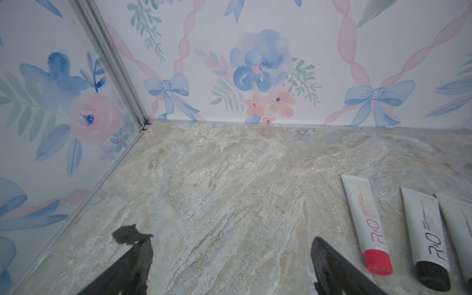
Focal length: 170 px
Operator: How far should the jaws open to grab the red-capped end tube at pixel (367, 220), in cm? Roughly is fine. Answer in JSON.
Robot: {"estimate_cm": 4}
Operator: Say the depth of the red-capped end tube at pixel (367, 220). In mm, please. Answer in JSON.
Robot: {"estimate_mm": 257}
